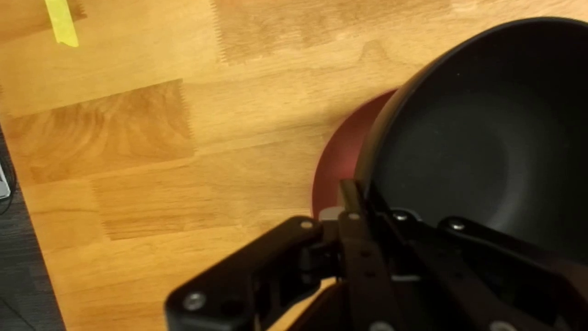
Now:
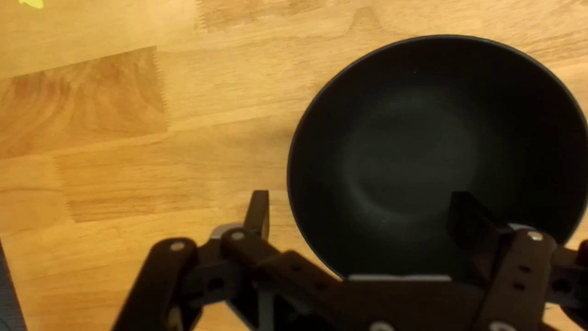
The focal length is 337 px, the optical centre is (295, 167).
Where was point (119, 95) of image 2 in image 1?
[149, 124]
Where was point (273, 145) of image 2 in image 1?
[291, 167]
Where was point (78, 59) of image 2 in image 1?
[111, 92]
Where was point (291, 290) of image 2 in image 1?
on the gripper
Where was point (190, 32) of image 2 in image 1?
[213, 66]
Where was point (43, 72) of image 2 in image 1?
[79, 104]
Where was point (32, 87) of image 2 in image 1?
[69, 118]
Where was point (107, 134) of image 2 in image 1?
[139, 160]
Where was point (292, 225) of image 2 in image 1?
hidden
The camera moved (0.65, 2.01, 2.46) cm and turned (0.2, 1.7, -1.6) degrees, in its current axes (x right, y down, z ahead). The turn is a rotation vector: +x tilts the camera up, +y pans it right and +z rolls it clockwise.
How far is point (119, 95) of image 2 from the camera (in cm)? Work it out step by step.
In image 1: (149, 124)
Lens distortion: small
Corrected for the turn = (149, 124) rotated by (-0.2, -1.7, 1.6) degrees = (138, 120)
Parallax in y = 120 − 95 = 25 px
Pixels from centre = 120 − 167 = -47 px
Depth = (focal length × move down − pixels from centre × move ahead) ÷ parallax = (337 × 2.01 − (-47) × 2.46) ÷ 25 = (677.37 − (-115.62)) ÷ 25 = 792.99 ÷ 25 = 31.7 cm
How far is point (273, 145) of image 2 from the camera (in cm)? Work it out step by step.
In image 1: (291, 167)
Lens distortion: small
Corrected for the turn = (291, 167) rotated by (-0.2, -1.7, 1.6) degrees = (281, 168)
Parallax in y = 168 − 145 = 23 px
Pixels from centre = 168 − 167 = 1 px
Depth = (focal length × move down − pixels from centre × move ahead) ÷ parallax = (337 × 2.01 − 1 × 2.46) ÷ 23 = (677.37 − 2.46) ÷ 23 = 674.91 ÷ 23 = 29.3 cm
